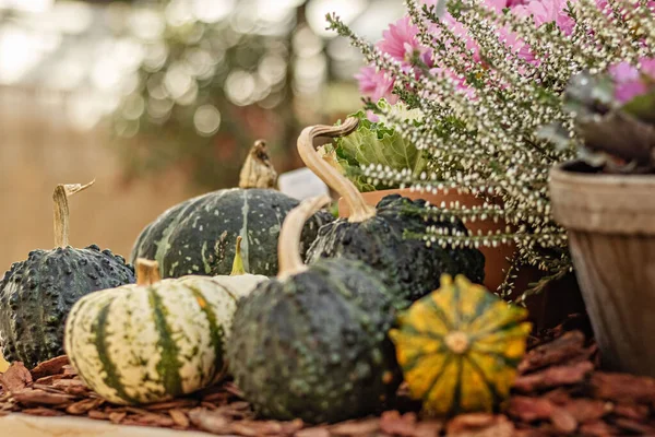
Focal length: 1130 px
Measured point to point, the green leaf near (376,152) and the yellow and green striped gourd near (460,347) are 29.4 centimeters apart.
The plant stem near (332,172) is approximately 4.6 centimeters in width.
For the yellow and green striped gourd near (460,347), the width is 7.7 centimeters.
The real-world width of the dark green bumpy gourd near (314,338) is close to 9.4 centimeters.
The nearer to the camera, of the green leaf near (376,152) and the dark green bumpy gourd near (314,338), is the dark green bumpy gourd.
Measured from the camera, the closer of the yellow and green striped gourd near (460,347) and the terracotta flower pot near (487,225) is the yellow and green striped gourd.
